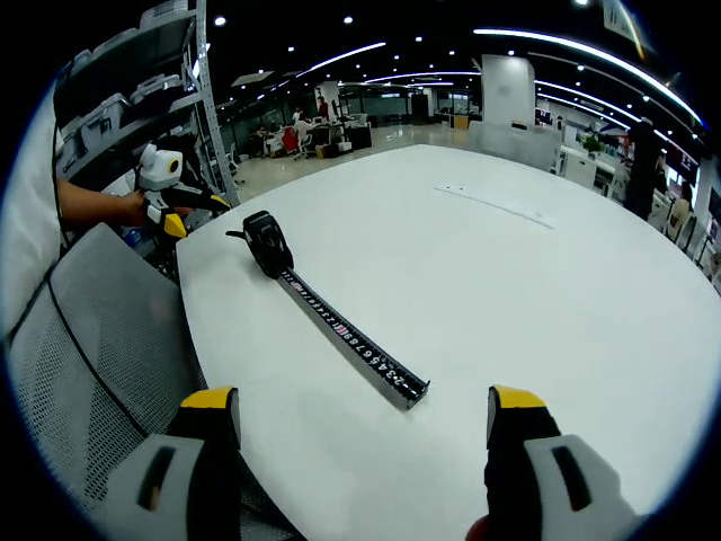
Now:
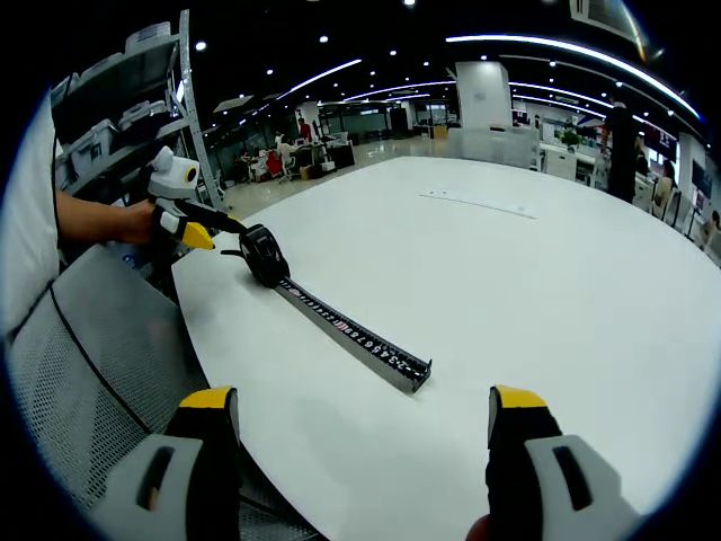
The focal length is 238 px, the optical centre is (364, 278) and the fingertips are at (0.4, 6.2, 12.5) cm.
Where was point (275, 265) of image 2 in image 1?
[278, 255]
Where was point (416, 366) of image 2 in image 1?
[413, 384]
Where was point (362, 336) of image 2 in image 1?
[361, 344]
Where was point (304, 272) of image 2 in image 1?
[306, 262]
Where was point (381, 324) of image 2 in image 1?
[382, 331]
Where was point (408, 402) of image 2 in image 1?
[403, 418]
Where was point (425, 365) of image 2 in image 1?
[423, 384]
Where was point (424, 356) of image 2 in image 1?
[422, 375]
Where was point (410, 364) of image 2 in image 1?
[408, 381]
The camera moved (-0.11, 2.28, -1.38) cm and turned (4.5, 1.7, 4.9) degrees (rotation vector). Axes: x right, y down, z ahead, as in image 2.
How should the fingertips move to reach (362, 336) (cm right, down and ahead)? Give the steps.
In image 1: (361, 344)
Lens distortion: small
With the camera's turn undone = (361, 344) rotated by (-4.5, -1.7, -4.9) degrees = (360, 365)
Parallax in y = 365 - 336 = 29 px
Pixels from centre = 365 - 278 = 87 px
Depth = (focal length * move down - pixels from centre * move ahead) / parallax = (238 * 2.28 - 87 * (-1.38)) / 29 = (542.64 - (-120.06)) / 29 = 662.7 / 29 = 22.9 cm
Right of the camera = (x - centre x) * depth / focal length = (362 - 364) * 22.9 / 238 = -0.2 cm
Down from the camera = (y - centre y) * depth / focal length = (336 - 278) * 22.9 / 238 = 5.6 cm
Offset = (right, down, depth) - fingertips = (-0.2, 5.6, 22.9) - (0.4, 6.2, 12.5) = (-0.6, -0.6, 10.4) cm
Would the fingertips close on that exact spot? no
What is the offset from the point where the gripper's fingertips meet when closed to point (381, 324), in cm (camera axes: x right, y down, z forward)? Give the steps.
In image 1: (382, 331)
Lens distortion: small
With the camera's turn undone = (382, 331) rotated by (-4.5, -1.7, -4.9) degrees = (381, 349)
Parallax in y = 349 - 324 = 25 px
Pixels from centre = 349 - 278 = 71 px
Depth = (focal length * move down - pixels from centre * move ahead) / parallax = (238 * 2.28 - 71 * (-1.38)) / 25 = (542.64 - (-97.98)) / 25 = 640.62 / 25 = 25.6 cm
Right of the camera = (x - centre x) * depth / focal length = (381 - 364) * 25.6 / 238 = 1.8 cm
Down from the camera = (y - centre y) * depth / focal length = (324 - 278) * 25.6 / 238 = 4.9 cm
Offset = (right, down, depth) - fingertips = (1.8, 4.9, 25.6) - (0.4, 6.2, 12.5) = (1.4, -1.3, 13.1) cm
Would the fingertips close on that exact spot? no
